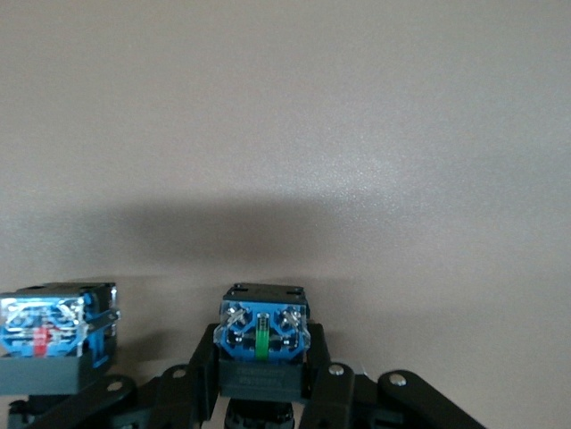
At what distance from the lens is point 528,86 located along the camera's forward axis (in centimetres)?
16.5

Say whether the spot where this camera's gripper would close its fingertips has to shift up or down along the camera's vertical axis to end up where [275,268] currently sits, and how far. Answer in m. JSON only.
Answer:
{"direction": "up", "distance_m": 0.035}

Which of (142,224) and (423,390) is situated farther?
(142,224)

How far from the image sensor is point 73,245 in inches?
6.44

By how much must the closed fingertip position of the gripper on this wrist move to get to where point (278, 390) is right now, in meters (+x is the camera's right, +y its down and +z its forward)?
(0.008, 0.005, -0.036)

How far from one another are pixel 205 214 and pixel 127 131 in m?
0.054

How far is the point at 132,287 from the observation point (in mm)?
164

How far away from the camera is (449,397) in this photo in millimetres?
167

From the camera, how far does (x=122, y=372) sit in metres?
0.165

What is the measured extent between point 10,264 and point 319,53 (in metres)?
0.179

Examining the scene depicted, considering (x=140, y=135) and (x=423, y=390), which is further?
(x=140, y=135)

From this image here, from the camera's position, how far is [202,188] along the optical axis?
0.164 metres

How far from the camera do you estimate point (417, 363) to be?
0.547 ft

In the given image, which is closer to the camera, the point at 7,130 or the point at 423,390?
the point at 423,390

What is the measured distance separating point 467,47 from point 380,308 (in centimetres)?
13.2

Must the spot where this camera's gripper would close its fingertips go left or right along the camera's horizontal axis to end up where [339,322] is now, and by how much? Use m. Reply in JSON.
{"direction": "right", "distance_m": 0.036}

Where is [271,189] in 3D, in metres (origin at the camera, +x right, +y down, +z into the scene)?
(-0.008, -0.012, 0.165)

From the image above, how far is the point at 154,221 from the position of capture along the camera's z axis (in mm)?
164

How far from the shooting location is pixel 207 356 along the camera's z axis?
13.1 centimetres

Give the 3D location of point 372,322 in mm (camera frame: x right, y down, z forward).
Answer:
(41, 51, 166)

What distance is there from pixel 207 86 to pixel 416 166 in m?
0.107

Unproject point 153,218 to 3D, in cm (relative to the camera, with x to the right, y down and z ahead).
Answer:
(-6.4, 0.1, 16.4)

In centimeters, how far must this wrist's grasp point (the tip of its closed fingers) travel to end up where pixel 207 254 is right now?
5.0

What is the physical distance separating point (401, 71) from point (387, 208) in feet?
0.217

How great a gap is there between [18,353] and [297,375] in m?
0.111
